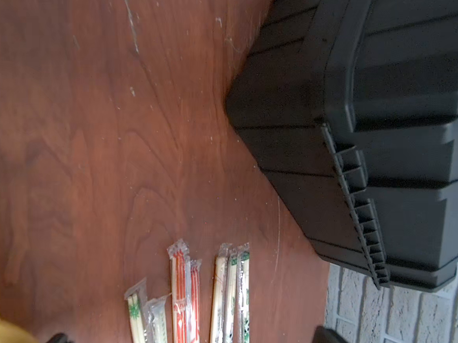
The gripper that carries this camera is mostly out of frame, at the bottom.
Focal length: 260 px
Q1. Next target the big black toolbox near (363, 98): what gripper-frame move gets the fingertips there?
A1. Right: 105 mm, up: 59 mm, forward: 110 mm.

